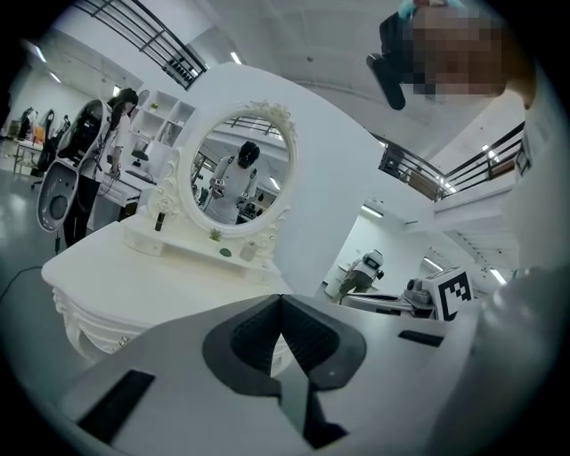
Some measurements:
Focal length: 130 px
**In terms of distance from the camera, by what margin does point (337, 252) exceed point (182, 163)? Use millimetres. No need to be exact. Number only.**
541

**Could you figure out which of point (324, 238) and point (290, 325) is farther away?**
point (324, 238)

**Which one is farther, camera-wise: point (199, 143) or point (338, 188)?**
point (338, 188)

**Camera distance of point (166, 184)? Use millimetres. No need to be exact. Number only.**
443

